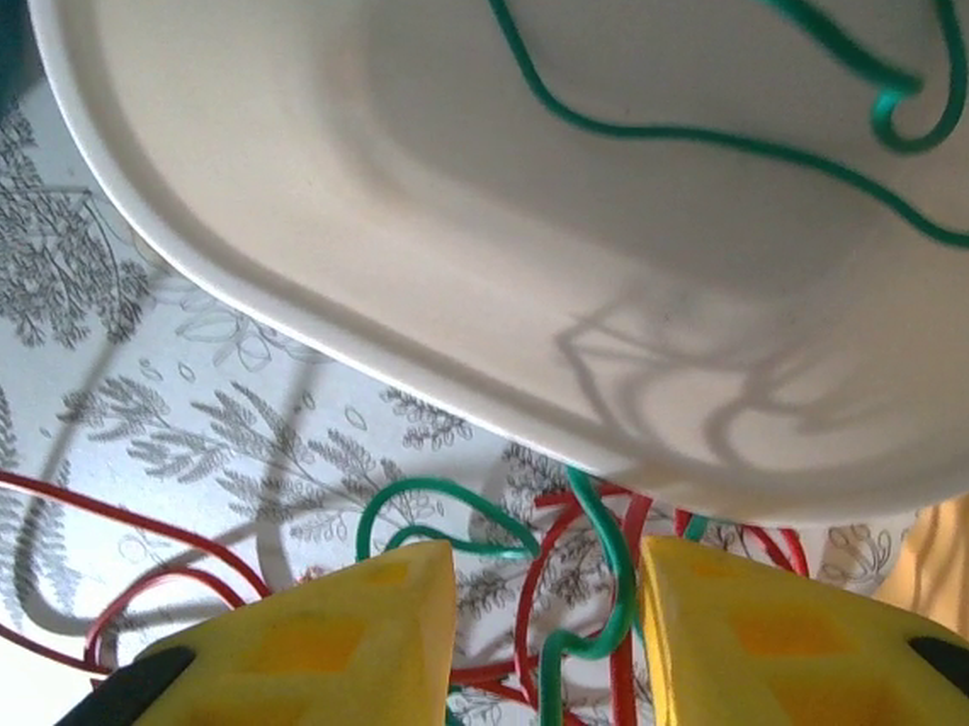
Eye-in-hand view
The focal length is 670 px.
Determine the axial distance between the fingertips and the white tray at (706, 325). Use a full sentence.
The forward distance from the fingertips along the gripper's axis to the white tray at (706, 325) is 0.069 m.

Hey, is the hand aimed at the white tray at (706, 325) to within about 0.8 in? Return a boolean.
False

